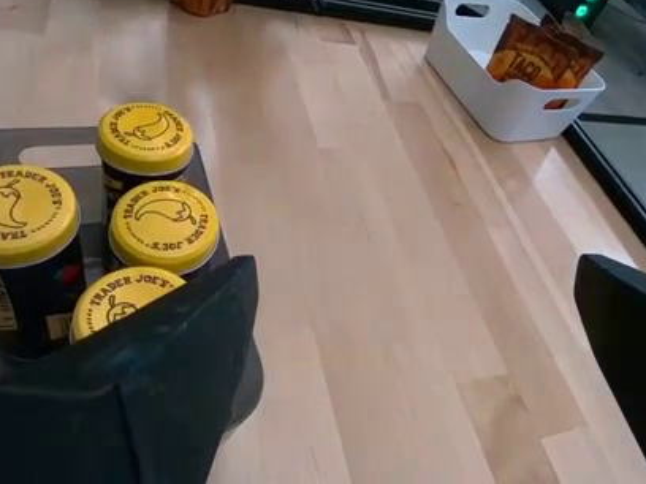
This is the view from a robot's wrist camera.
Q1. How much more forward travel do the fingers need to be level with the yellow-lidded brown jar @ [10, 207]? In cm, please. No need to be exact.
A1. Depth-wise, along the approach, the yellow-lidded brown jar @ [10, 207] lies in front of the fingers by 11 centimetres.

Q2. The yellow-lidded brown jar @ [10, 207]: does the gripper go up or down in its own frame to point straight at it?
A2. To aim directly at the yellow-lidded brown jar @ [10, 207], the end effector must shift, in its own frame, down.

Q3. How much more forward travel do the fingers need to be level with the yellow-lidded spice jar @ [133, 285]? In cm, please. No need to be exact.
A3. Depth-wise, along the approach, the yellow-lidded spice jar @ [133, 285] lies in front of the fingers by 9 centimetres.

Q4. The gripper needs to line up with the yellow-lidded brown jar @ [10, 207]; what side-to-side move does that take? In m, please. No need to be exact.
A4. Taken left-right from the claw, the yellow-lidded brown jar @ [10, 207] is located 0.17 metres left.

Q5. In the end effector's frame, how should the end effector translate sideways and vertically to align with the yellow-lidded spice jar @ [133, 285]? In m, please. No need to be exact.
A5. To line the gripper up with the yellow-lidded spice jar @ [133, 285] in its own frame, it should move 0.11 metres left and 0.06 metres down.

